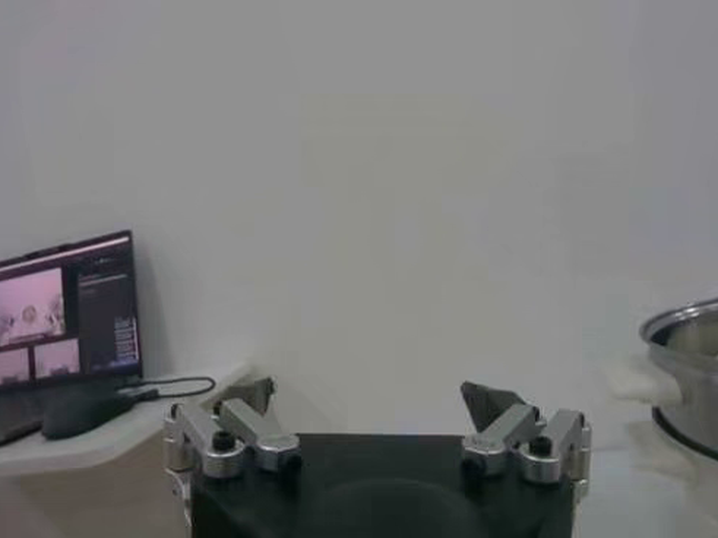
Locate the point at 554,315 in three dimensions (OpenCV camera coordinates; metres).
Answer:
(0.280, 0.066, 0.692)

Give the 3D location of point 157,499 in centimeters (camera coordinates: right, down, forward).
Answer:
(-36.5, 41.5, 85.4)

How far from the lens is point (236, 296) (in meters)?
0.814

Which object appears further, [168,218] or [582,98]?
[168,218]

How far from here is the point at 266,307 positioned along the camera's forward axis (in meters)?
0.801

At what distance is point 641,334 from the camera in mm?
430

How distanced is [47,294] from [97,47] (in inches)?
18.31

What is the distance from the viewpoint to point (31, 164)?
913 millimetres

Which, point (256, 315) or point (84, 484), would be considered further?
point (84, 484)

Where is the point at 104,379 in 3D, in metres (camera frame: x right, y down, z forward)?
(-0.444, 0.192, 0.825)

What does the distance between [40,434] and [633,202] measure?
82.3 centimetres

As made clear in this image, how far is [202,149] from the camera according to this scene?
0.824 m

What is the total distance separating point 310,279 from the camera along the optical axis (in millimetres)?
781

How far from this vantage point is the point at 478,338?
28.32 inches

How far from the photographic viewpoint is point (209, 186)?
32.38 inches

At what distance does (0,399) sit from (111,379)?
0.725ft

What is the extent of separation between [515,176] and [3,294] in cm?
95.6

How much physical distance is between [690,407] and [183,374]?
0.722 m

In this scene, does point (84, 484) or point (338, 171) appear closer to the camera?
point (338, 171)

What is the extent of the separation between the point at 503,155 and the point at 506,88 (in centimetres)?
9.8

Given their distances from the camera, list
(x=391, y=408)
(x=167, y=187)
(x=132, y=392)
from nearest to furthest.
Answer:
(x=132, y=392) < (x=391, y=408) < (x=167, y=187)

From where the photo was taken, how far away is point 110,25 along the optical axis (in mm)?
863

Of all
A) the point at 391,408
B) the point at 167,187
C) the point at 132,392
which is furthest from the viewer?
the point at 167,187
